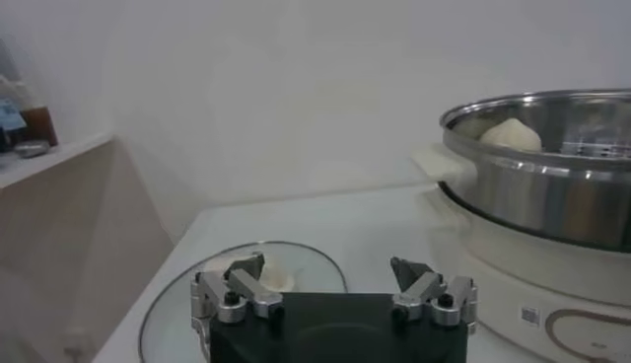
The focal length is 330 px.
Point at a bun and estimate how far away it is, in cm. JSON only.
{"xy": [510, 135], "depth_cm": 42.2}
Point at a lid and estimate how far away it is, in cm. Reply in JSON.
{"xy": [315, 271], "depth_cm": 51.1}
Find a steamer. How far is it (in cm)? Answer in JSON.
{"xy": [552, 186], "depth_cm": 25.3}
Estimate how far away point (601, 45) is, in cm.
61.0
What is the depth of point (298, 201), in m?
0.744
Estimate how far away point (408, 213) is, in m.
0.632
